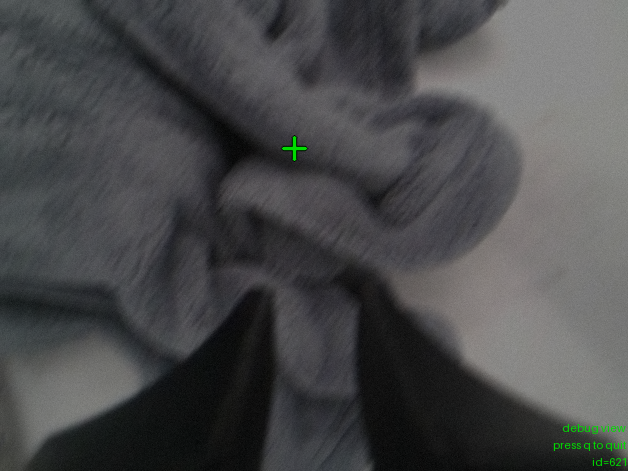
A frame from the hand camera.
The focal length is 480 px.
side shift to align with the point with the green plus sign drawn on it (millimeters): left by 7
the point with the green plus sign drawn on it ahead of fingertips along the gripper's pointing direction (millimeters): 39
